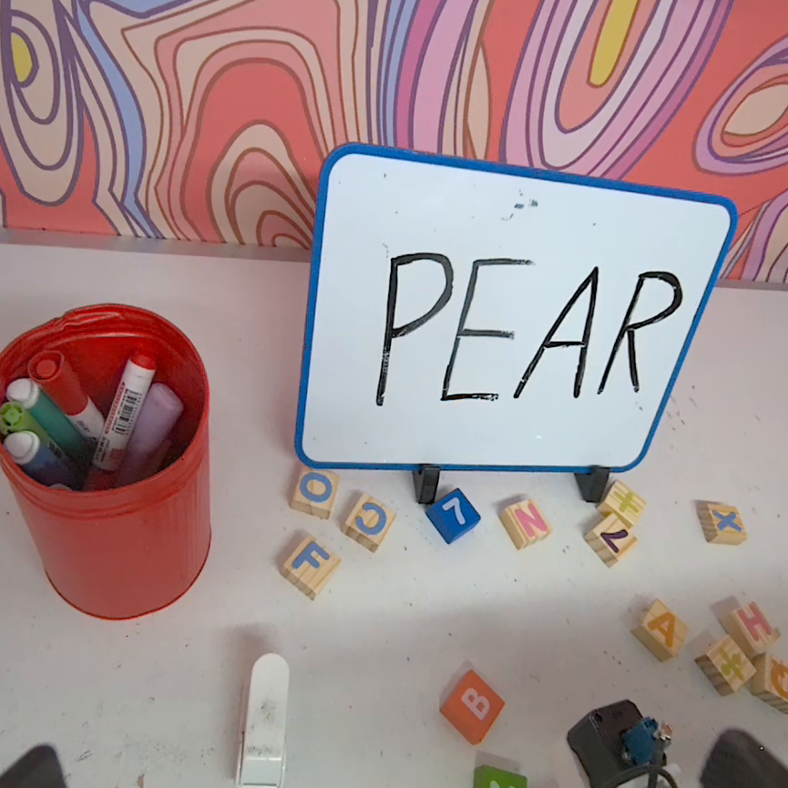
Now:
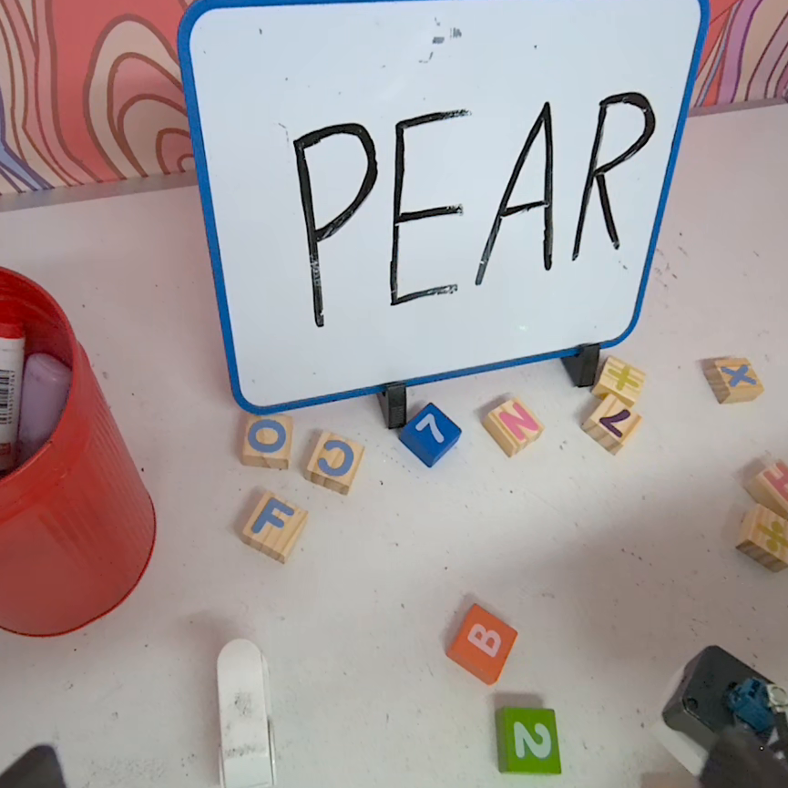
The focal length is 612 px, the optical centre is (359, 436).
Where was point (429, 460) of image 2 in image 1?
[449, 537]
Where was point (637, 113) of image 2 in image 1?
[668, 288]
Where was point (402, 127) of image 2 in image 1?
[477, 264]
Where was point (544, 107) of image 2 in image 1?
[593, 270]
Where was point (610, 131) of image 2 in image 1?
[644, 298]
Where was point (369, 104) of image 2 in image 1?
[455, 242]
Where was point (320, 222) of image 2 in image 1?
[397, 323]
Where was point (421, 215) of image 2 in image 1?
[479, 333]
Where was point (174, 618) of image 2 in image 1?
[214, 626]
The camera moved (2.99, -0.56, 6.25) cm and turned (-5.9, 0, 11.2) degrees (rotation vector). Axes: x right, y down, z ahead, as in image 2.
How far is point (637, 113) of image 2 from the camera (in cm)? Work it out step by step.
Same point in image 1: (668, 288)
Lens distortion: small, but non-square pixels can throw off triangulation
Depth ≈ 37.2 cm
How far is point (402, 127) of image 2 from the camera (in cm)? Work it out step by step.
Same point in image 1: (477, 264)
Lens distortion: small, but non-square pixels can throw off triangulation
Depth ≈ 33.4 cm
